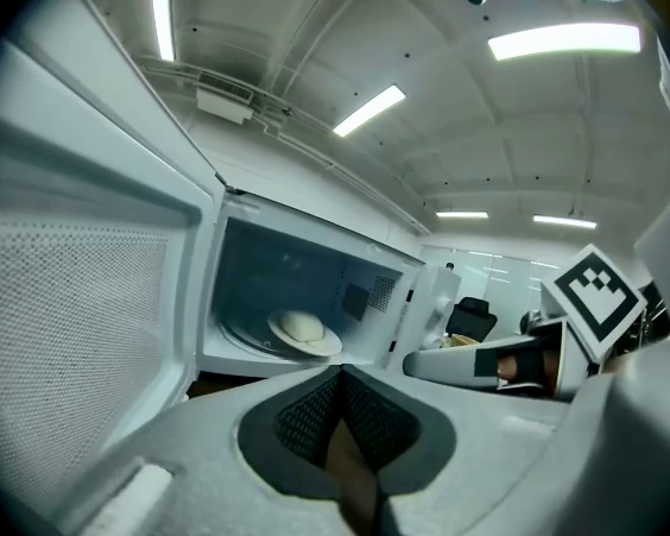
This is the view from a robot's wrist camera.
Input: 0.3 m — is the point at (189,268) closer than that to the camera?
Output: Yes
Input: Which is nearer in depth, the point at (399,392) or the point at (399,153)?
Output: The point at (399,392)
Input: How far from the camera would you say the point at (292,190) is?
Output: 3.39 m
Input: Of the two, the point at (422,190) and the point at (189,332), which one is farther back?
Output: The point at (422,190)
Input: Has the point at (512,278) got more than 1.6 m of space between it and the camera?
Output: Yes
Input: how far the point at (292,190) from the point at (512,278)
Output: 5.26 m
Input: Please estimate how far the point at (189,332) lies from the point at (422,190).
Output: 5.33 m
